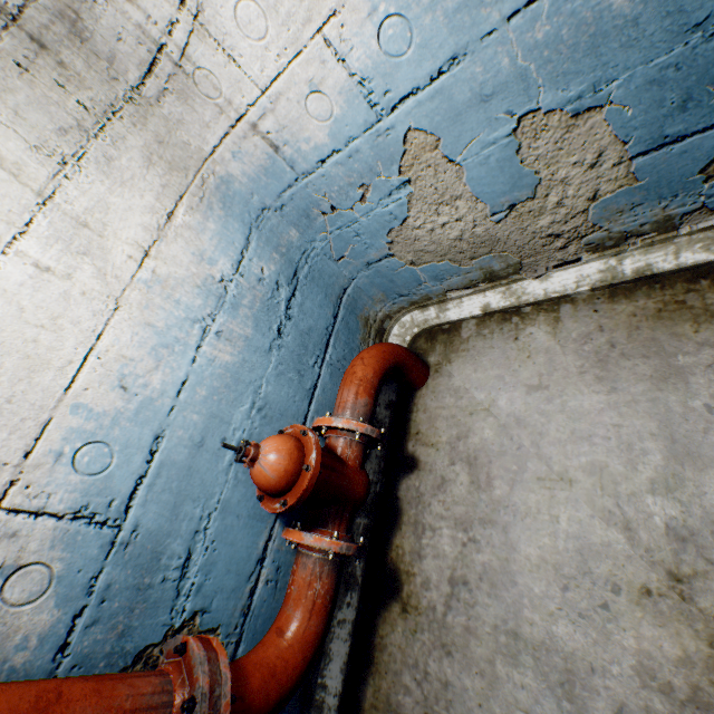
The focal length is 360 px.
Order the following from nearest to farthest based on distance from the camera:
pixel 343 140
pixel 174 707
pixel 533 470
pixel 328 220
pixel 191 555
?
pixel 174 707 < pixel 191 555 < pixel 343 140 < pixel 533 470 < pixel 328 220

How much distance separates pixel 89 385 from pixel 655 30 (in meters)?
2.05

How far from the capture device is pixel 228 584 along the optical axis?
1.48 meters

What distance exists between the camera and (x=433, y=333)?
243 centimetres

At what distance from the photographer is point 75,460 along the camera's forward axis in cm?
118

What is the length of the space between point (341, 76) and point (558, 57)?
2.31ft

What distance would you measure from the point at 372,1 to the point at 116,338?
1.39 meters

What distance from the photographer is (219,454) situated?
1.53m

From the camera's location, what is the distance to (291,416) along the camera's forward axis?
1.83m

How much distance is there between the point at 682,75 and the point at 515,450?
4.80ft

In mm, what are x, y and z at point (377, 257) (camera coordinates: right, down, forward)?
(120, -582, 2082)

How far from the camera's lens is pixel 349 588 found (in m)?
1.87

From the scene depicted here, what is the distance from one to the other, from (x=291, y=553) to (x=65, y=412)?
1.14 metres

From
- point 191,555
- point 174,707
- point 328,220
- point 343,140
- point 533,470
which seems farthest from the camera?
point 328,220

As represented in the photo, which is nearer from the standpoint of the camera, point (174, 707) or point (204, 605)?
point (174, 707)

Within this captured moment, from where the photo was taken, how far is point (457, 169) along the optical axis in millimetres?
1496

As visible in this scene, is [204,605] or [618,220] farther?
[618,220]

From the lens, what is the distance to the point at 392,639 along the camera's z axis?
5.55ft

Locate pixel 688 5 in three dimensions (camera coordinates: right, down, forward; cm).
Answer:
(88, -94, 95)

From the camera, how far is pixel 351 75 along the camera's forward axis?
127cm

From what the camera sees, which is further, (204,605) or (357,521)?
(357,521)

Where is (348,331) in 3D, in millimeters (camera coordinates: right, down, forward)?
(-52, -157, 2232)

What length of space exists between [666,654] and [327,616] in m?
1.15
